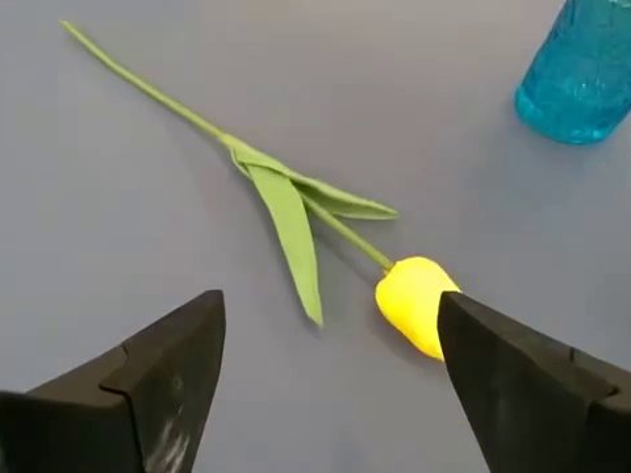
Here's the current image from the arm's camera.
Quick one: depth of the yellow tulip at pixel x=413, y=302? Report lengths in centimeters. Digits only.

18.4

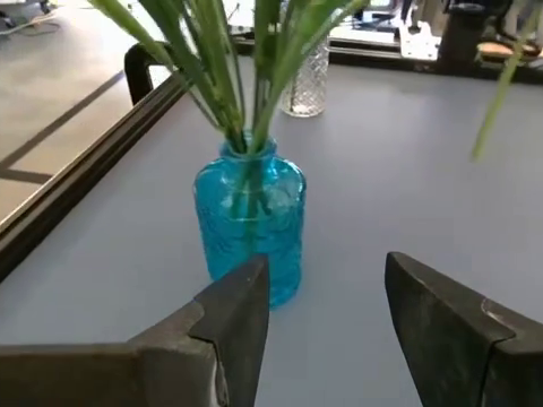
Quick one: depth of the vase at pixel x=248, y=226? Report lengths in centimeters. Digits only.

18.7

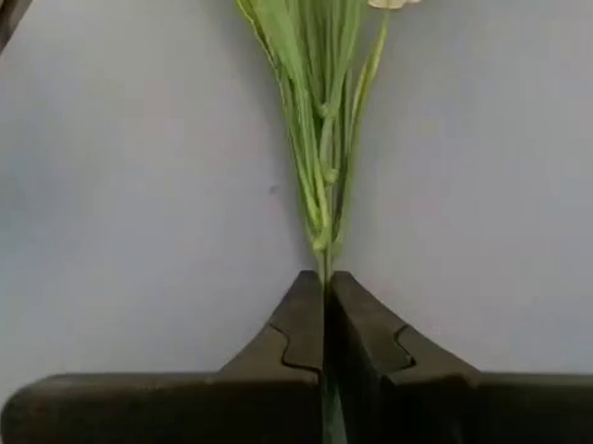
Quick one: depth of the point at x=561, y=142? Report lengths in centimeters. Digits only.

9.0

